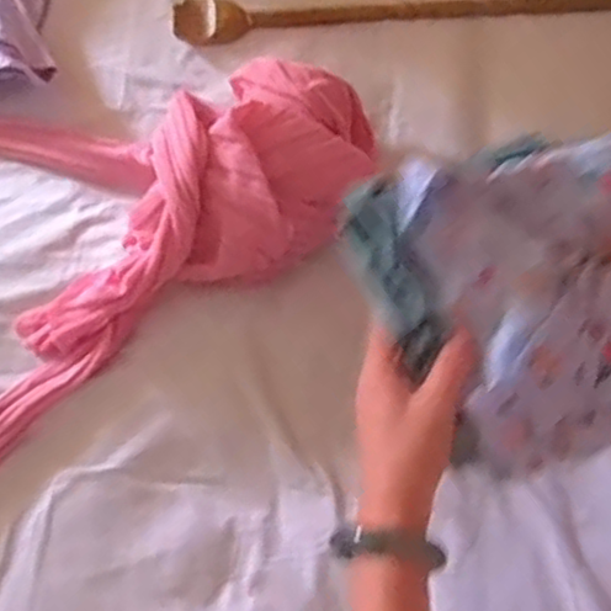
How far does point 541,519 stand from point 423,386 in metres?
0.190

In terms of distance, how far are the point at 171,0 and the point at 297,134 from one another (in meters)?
0.221

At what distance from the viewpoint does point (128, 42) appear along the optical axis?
75.0cm

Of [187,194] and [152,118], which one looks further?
[152,118]

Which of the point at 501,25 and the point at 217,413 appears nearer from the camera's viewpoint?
the point at 217,413

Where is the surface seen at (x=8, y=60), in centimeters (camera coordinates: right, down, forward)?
(-24.3, -20.5, 69.9)

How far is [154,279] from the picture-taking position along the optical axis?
0.615 metres

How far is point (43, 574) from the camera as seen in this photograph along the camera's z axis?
0.612m

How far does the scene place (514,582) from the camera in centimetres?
58.4

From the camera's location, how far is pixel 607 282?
511mm

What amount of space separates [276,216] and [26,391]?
0.761 ft

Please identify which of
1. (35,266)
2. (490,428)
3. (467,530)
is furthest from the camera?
(35,266)

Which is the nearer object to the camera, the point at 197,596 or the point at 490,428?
the point at 490,428

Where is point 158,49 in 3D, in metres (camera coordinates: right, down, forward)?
(-0.131, -0.234, 0.745)

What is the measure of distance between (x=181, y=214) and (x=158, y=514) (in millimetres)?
221

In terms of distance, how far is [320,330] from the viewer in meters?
0.663

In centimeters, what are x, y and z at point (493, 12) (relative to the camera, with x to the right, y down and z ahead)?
(17.6, -27.5, 72.1)

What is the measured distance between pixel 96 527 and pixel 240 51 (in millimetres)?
416

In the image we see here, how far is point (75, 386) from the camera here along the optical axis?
2.124 ft

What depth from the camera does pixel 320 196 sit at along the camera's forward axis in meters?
0.633

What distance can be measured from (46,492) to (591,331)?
1.346 ft

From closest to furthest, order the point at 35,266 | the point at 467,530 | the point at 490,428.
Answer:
the point at 490,428
the point at 467,530
the point at 35,266

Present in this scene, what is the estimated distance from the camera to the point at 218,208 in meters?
0.613
